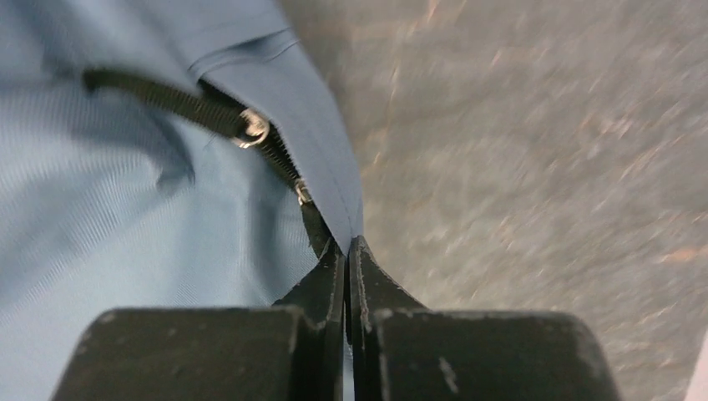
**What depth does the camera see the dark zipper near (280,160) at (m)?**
0.168 meters

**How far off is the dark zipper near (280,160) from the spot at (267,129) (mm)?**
16 millimeters

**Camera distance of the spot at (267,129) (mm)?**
159 millimeters

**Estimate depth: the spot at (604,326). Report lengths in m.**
0.297 meters

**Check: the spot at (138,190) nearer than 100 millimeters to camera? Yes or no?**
no

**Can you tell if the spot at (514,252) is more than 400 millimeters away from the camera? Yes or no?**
no

